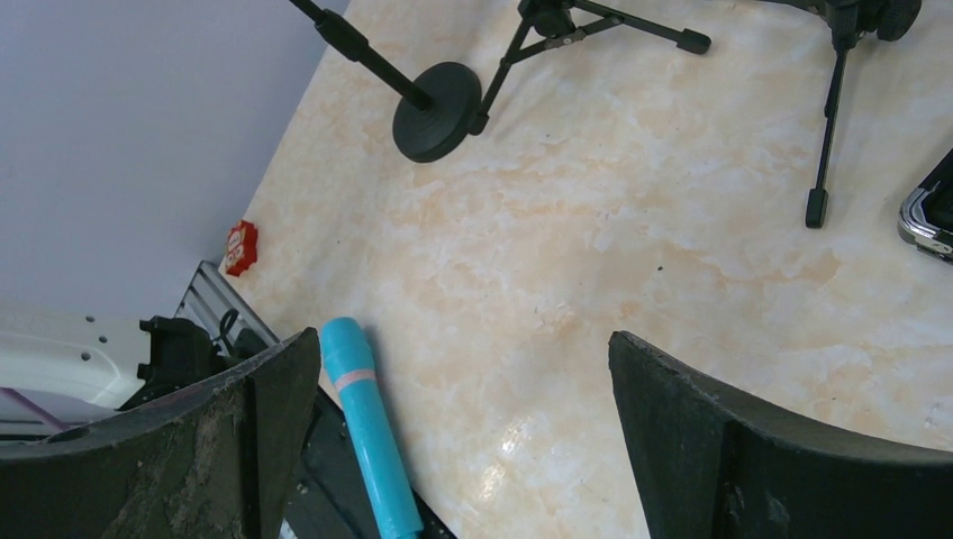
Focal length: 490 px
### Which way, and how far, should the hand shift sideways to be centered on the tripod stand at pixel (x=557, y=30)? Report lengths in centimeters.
right by 7

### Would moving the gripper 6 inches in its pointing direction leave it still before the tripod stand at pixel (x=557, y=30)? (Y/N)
Y

